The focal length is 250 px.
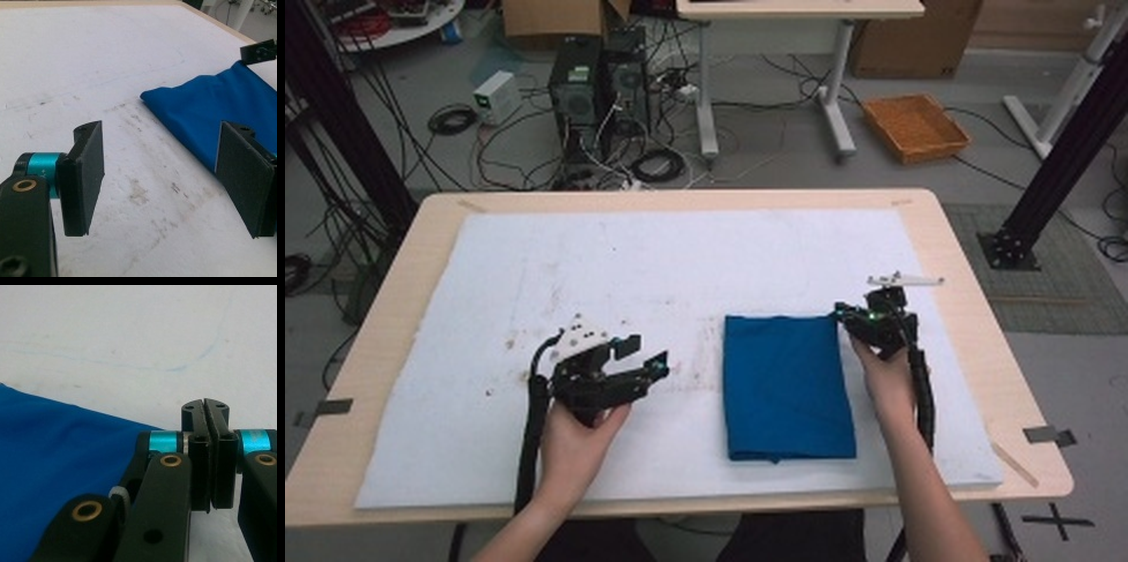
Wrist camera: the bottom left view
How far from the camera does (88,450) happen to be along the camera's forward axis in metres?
0.147

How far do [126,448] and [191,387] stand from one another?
58 mm

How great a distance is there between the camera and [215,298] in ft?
0.662

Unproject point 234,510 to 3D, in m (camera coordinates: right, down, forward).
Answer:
(0.045, 0.041, 0.112)

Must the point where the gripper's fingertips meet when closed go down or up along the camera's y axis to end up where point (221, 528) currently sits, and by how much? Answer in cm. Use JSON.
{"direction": "down", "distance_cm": 4.2}

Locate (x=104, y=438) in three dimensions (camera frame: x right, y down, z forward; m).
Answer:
(-0.019, 0.008, 0.149)

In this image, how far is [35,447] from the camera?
0.160m

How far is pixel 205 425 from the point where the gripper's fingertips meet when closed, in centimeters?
1.8

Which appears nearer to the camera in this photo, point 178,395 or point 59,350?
point 178,395

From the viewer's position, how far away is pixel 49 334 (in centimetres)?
24.1

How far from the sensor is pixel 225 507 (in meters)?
0.087

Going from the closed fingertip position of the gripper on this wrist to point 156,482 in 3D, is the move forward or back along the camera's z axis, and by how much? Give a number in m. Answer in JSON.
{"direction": "back", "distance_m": 0.045}

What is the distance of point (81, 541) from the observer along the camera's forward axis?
0.052 meters

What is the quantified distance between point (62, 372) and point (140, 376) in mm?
65

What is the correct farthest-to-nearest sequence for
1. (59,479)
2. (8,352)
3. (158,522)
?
(8,352) → (59,479) → (158,522)

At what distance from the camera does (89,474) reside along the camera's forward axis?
5.52 inches

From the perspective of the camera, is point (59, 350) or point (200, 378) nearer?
point (200, 378)

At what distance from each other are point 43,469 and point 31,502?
0.018m

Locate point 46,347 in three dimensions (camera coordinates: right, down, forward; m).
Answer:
(-0.077, -0.065, 0.229)

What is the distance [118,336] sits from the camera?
210mm

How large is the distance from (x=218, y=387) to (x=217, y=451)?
0.081 meters

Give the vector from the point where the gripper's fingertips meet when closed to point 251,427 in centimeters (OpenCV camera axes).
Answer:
(3.6, -0.4, 2.2)

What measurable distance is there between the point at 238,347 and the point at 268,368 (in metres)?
0.027

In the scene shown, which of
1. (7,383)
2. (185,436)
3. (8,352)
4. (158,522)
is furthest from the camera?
(8,352)

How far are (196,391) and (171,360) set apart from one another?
3.5 cm

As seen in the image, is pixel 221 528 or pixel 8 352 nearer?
pixel 221 528

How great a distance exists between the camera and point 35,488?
0.148m
